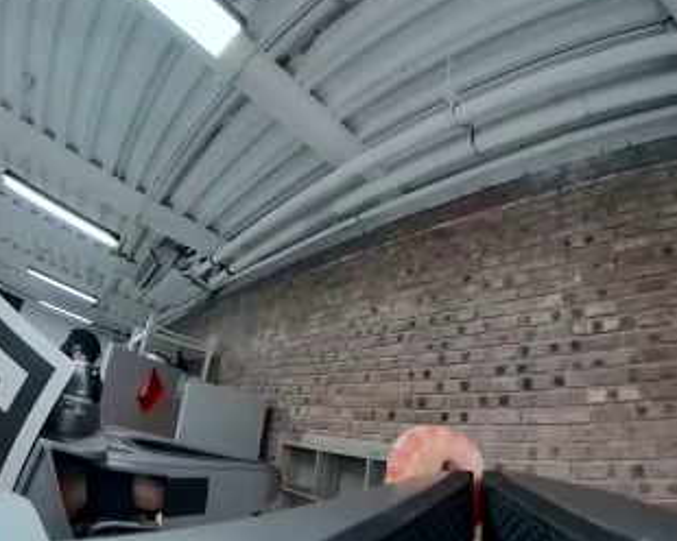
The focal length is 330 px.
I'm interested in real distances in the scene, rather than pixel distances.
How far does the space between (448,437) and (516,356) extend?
1.081m

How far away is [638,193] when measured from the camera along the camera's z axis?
87.7 centimetres

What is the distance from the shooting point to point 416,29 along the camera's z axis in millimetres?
1335

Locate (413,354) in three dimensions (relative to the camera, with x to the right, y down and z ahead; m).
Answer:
(0.307, 0.359, 1.370)

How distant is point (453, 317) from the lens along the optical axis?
4.257 feet

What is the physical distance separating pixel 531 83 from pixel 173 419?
2186 mm

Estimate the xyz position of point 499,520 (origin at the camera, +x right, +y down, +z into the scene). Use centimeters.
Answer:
(4.3, 7.7, 7.6)

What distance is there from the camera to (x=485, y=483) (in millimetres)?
83

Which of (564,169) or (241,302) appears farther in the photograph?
(241,302)

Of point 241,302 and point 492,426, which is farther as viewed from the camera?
point 241,302

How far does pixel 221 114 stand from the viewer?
2.065 m

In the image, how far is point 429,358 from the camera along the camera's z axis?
1.297 metres

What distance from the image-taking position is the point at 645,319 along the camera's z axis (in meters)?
0.697

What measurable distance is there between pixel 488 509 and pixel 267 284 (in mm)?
2890

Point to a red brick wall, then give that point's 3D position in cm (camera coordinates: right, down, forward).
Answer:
(643, 328), at (89.0, 15.9, 69.2)

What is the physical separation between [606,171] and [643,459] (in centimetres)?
111.5

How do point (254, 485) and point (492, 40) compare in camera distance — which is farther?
point (492, 40)

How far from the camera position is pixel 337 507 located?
0.075 m
